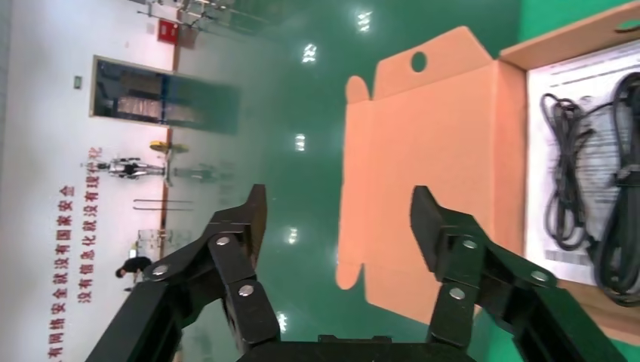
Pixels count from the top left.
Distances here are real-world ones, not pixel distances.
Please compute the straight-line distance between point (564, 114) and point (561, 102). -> 1.2 centimeters.
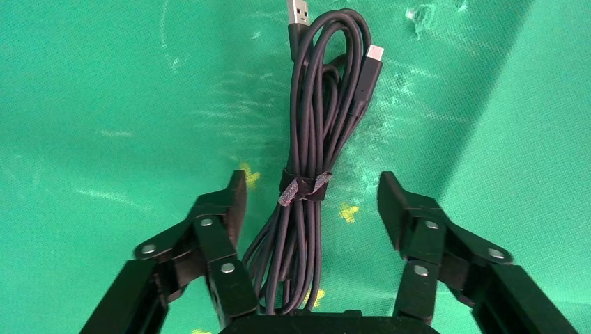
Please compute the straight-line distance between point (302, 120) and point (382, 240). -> 10.3 centimeters.
